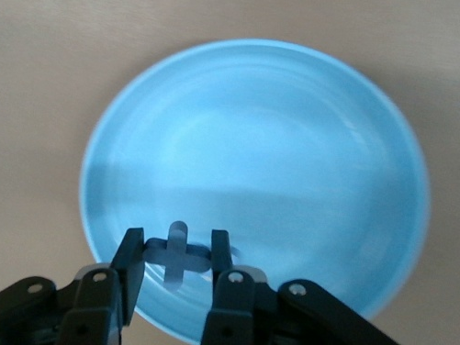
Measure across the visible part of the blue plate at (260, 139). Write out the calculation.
Actual size ≈ 19.0 cm
Edge pixels: (94, 131), (428, 200)
Size in the image = √((428 − 94)² + (200 − 131)²) = 341 px
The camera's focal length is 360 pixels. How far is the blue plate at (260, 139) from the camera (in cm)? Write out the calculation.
Distance from the camera = focal length × actual size / size in the image = 360 × 19.0 / 341 = 20.1 cm
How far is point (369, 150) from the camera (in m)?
0.211
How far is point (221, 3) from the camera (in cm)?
20.8
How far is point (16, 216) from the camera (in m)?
0.253
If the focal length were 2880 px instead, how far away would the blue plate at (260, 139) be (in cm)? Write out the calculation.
Distance from the camera = focal length × actual size / size in the image = 2880 × 19.0 / 341 = 160.5 cm
